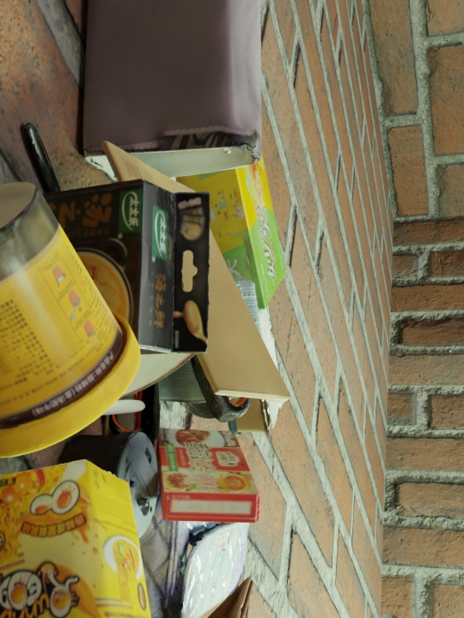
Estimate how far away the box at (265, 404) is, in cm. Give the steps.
Edge pixels: (268, 307), (253, 433)
Actual size ≈ 16.2 cm
Size in pixels = √((268 − 253)² + (433 − 307)²) = 127 px
Focal length ≈ 790 px
Depth = focal length × actual size / size in pixels = 790 × 16.2 / 127 = 100.8 cm
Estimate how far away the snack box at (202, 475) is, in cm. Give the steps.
Edge pixels: (160, 488), (257, 489)
Actual size ≈ 8.3 cm
Size in pixels = √((257 − 160)² + (489 − 488)²) = 97 px
Depth = focal length × actual size / size in pixels = 790 × 8.3 / 97 = 67.6 cm
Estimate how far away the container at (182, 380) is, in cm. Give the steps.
Edge pixels: (251, 281), (162, 400)
Actual size ≈ 14.4 cm
Size in pixels = √((251 − 162)² + (400 − 281)²) = 149 px
Depth = focal length × actual size / size in pixels = 790 × 14.4 / 149 = 76.3 cm
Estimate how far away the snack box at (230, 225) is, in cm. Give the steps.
Edge pixels: (230, 169), (260, 309)
Actual size ≈ 16.2 cm
Size in pixels = √((260 − 230)² + (309 − 169)²) = 143 px
Depth = focal length × actual size / size in pixels = 790 × 16.2 / 143 = 89.5 cm
